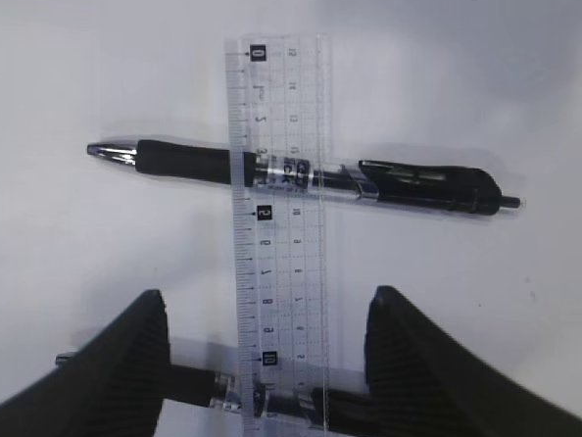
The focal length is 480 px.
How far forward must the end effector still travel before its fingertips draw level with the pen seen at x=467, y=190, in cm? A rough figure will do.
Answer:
5 centimetres ahead.
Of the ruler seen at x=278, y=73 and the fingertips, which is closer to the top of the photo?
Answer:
The ruler seen at x=278, y=73 is nearer the top of the photo than the fingertips.
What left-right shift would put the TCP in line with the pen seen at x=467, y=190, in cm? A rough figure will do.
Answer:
Close to 7 centimetres to the right.
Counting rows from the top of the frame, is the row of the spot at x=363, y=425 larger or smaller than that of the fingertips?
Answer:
The row number is larger for the spot at x=363, y=425.
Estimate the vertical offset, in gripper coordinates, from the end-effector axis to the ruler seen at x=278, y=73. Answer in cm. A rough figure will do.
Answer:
It's 5 centimetres up.
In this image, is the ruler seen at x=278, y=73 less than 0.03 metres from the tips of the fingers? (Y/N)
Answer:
N.
